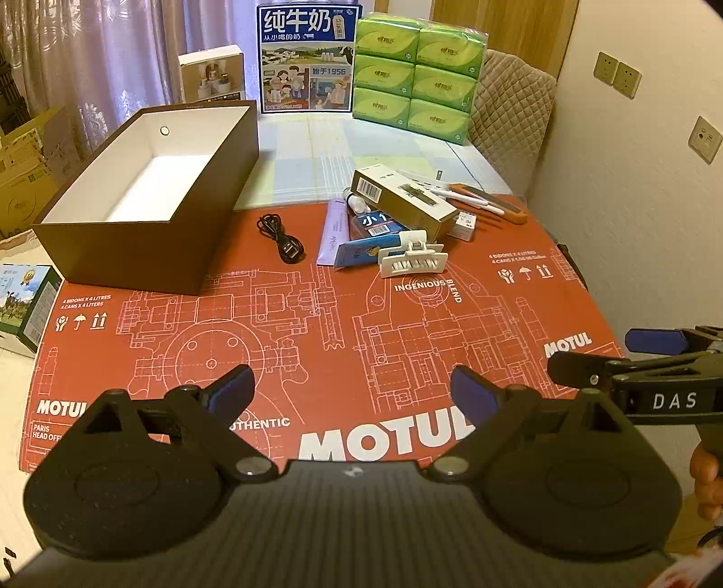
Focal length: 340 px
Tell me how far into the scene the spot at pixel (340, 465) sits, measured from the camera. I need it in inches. Approximately 2.4 inches
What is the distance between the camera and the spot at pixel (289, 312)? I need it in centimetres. Approximately 37.8 centimetres
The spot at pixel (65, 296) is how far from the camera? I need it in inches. Approximately 14.0 inches
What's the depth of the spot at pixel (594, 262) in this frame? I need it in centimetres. Approximately 86.2 centimetres
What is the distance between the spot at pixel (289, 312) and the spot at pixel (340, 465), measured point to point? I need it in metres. Approximately 0.326 metres
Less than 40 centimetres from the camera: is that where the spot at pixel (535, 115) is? No
